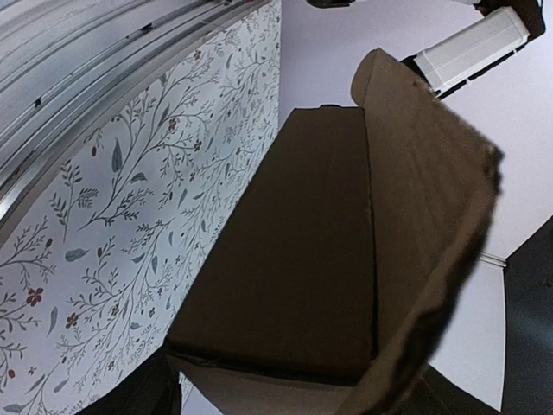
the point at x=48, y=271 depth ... 19.5 centimetres
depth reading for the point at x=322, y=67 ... 64.6 centimetres
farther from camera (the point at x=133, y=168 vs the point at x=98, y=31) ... the point at x=133, y=168
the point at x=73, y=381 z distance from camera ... 23.6 centimetres
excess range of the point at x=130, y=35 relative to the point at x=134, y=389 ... 14.9 centimetres
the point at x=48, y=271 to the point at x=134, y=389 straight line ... 20.7 centimetres
